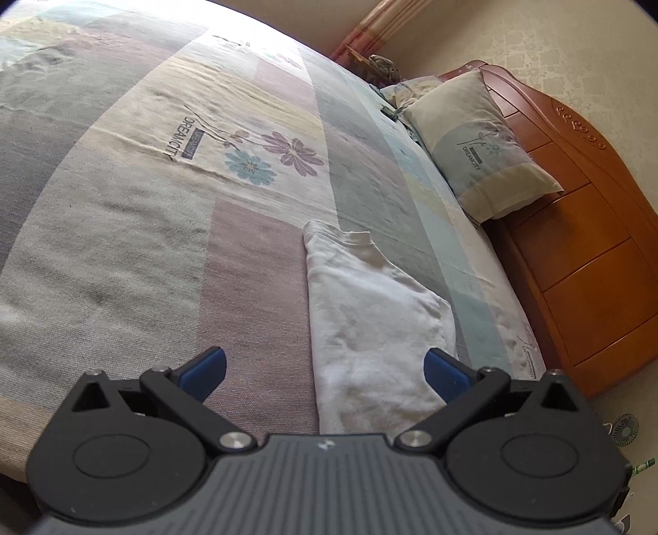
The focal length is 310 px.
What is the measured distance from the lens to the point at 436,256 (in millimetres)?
570

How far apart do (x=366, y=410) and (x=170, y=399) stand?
22.2cm

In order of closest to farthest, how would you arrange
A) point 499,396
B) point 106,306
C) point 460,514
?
point 460,514, point 499,396, point 106,306

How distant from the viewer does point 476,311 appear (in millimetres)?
557

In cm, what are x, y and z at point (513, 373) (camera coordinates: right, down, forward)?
(38.6, 20.1, 52.2)

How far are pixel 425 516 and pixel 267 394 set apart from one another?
19.7 cm

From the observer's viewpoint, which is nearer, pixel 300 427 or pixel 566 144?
pixel 300 427

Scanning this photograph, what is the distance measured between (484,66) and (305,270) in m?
1.812

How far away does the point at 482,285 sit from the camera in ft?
2.158

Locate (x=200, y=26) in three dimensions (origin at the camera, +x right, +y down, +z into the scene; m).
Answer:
(-0.338, -0.673, 0.569)

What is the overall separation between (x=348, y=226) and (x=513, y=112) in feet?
4.137

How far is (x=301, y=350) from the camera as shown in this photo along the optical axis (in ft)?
0.856

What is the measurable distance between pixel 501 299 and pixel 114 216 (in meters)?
0.810

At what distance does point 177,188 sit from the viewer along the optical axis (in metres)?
0.274

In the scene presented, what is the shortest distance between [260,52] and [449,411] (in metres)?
0.921

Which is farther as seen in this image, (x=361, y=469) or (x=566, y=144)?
(x=566, y=144)

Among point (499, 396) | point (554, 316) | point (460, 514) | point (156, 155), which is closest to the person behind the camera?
point (460, 514)

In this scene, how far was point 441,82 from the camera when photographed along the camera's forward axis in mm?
1333

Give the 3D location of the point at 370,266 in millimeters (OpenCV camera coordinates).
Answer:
(59, -13, 398)

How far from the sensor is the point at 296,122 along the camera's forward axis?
1.722ft

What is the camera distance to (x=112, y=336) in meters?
0.166

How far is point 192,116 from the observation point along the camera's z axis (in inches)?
13.79

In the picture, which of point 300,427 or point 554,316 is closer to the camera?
point 300,427
